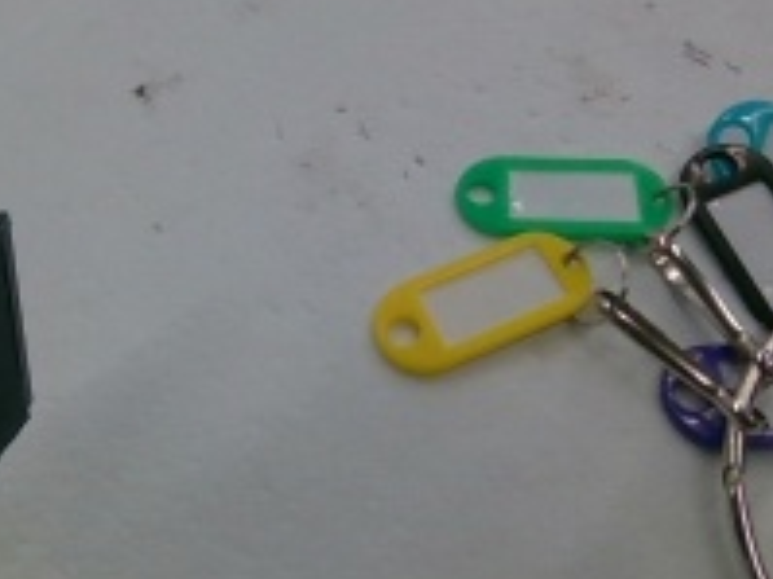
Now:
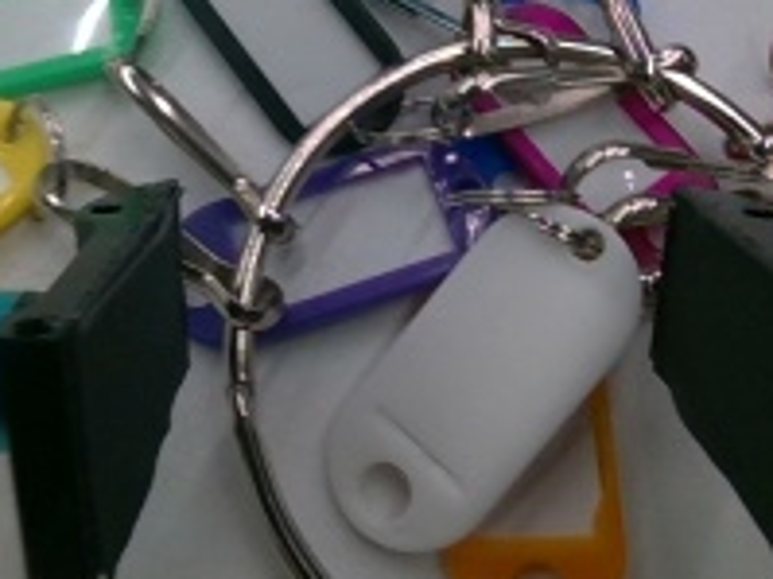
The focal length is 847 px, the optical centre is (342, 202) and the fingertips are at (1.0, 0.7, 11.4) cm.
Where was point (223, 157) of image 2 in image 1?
[722, 315]
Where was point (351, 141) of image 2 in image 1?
out of view
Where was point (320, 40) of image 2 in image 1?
out of view
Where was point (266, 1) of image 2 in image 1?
[751, 221]
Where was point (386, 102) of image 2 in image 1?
out of view
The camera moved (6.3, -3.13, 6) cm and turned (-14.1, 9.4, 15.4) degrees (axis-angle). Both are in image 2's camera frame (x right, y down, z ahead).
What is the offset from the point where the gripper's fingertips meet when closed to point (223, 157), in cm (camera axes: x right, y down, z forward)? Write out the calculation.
In image 1: (722, 315)
Lens distortion: small
With the camera's turn undone = (722, 315) rotated by (14.1, -9.4, -15.4) degrees = (557, 25)
Parallax in x = 557 - 223 = 334 px
Pixels from centre = 557 - 342 = 215 px
Depth = (focal length · move right - pixels from centre · move ahead) / parallax = (847 · 6.3 - 215 · 6) / 334 = (5336.1 - 1290) / 334 = 4046.1 / 334 = 12.1 cm
Right of the camera = (x - centre x) · depth / focal length = (223 - 342) · 12.1 / 847 = -1.7 cm
Down from the camera = (y - centre y) · depth / focal length = (157 - 202) · 12.1 / 847 = -0.6 cm
From the fingertips = (right, down, depth) - fingertips = (-1.7, -0.6, 12.1) - (1.0, 0.7, 11.4) = (-2.7, -1.3, 0.7) cm
Is that point where the fingertips would close? maybe
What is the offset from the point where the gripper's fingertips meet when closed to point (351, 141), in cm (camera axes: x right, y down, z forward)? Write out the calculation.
In image 1: out of view, so can't triangulate
Depth ≈ 12.0 cm
Right of the camera = (x - centre x) · depth / focal length = (351 - 342) · 12.0 / 847 = 0.1 cm
Down from the camera = (y - centre y) · depth / focal length = (141 - 202) · 12.0 / 847 = -0.9 cm
From the fingertips = (right, down, depth) - fingertips = (0.1, -0.9, 12.0) - (1.0, 0.7, 11.4) = (-0.9, -1.6, 0.6) cm
Is that point where the fingertips would close? maybe
